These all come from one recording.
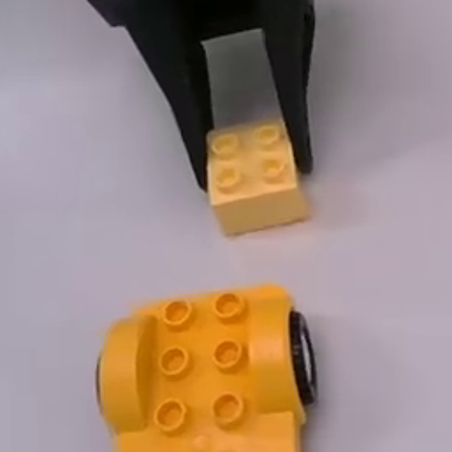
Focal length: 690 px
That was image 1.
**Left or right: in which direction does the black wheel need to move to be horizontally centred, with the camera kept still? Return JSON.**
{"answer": "left"}

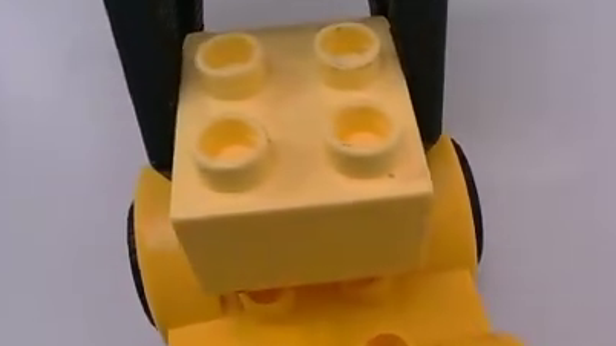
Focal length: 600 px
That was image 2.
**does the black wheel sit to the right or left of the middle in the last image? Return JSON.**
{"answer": "right"}

